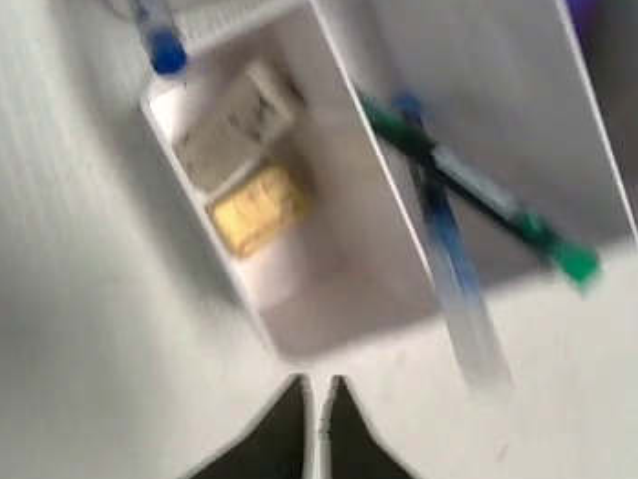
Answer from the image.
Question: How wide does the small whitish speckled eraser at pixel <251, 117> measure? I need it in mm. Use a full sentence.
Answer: The small whitish speckled eraser at pixel <251, 117> is approximately 24 mm in width.

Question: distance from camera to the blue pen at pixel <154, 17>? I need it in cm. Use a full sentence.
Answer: Measured from the camera, the blue pen at pixel <154, 17> is 16.2 cm away.

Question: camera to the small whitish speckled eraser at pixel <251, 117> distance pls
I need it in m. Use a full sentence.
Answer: The small whitish speckled eraser at pixel <251, 117> appears at a camera distance of 0.230 m.

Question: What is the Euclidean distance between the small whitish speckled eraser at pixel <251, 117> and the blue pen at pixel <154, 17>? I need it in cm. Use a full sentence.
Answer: The straight-line distance between the small whitish speckled eraser at pixel <251, 117> and the blue pen at pixel <154, 17> is 7.0 cm.

